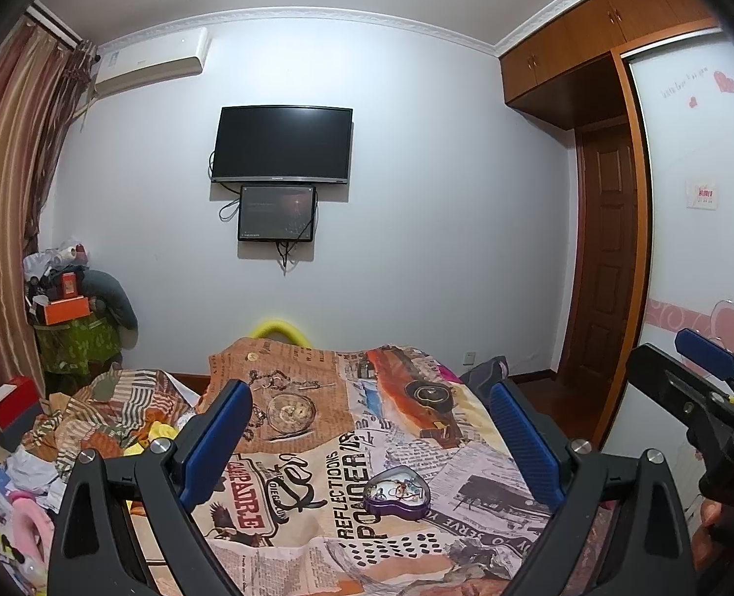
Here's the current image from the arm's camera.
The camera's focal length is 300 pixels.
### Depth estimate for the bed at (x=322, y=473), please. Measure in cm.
43.3 cm

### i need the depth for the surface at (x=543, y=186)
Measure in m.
1.770 m

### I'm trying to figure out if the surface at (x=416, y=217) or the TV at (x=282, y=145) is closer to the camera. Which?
the TV at (x=282, y=145)

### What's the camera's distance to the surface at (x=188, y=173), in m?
1.333 m

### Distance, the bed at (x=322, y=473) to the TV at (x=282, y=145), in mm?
1449 mm

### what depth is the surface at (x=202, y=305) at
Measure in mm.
1479 mm

